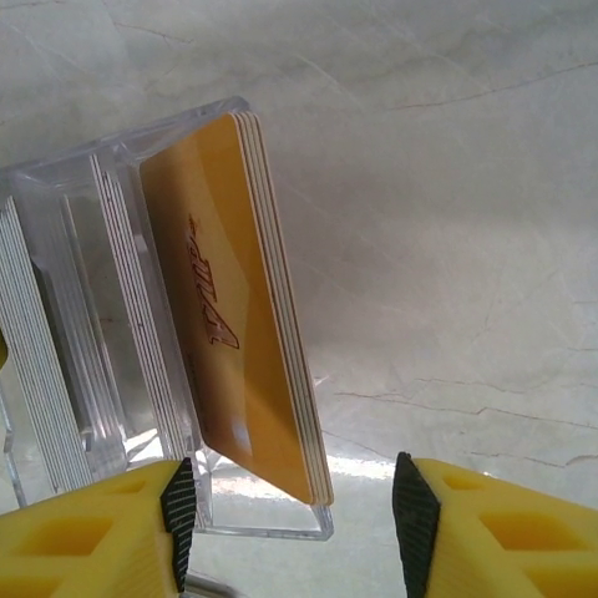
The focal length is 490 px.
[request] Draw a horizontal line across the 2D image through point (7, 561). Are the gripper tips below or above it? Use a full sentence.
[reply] In the 2D image, the gripper tips are above point (7, 561).
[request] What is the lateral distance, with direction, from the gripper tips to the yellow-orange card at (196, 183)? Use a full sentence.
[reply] Taken left-right from the claw, the yellow-orange card at (196, 183) is located 2.1 centimeters to the left.
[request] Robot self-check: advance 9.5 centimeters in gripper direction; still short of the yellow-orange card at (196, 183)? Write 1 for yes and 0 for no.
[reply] 0
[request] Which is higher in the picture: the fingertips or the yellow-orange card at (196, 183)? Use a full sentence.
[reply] In the picture, the yellow-orange card at (196, 183) appears higher than the fingertips.
